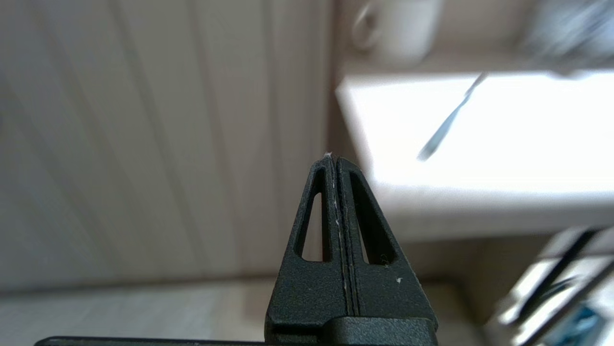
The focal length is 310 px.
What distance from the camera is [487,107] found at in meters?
0.355

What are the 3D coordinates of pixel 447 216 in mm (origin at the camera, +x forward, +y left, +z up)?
(313, -139, -39)

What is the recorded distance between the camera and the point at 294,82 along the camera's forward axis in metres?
0.588

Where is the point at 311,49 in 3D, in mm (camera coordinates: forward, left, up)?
(545, -3, 224)

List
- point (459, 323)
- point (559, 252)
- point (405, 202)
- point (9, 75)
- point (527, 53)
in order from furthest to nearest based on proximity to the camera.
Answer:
point (459, 323), point (559, 252), point (9, 75), point (527, 53), point (405, 202)

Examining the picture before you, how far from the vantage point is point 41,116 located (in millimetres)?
612

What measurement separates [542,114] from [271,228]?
2.301ft

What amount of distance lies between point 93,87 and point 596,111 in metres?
0.762

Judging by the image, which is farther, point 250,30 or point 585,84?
point 250,30

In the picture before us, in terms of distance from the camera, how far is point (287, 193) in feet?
2.615

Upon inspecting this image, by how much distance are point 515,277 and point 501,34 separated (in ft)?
2.007

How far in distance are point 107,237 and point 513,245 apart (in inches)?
43.78

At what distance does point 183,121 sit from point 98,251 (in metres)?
0.584

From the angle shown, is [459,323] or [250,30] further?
[459,323]

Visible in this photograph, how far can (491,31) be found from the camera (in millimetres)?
529

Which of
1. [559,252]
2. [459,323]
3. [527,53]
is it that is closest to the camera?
[527,53]

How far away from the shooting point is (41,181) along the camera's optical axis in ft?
2.392

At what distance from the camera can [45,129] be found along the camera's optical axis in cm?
63.3

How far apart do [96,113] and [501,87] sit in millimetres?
700

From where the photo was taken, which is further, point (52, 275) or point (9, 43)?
point (52, 275)

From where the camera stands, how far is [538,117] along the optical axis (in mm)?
331

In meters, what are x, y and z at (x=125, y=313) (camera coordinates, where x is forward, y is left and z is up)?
(1.002, 0.596, -0.439)

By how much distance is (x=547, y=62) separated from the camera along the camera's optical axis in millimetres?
431
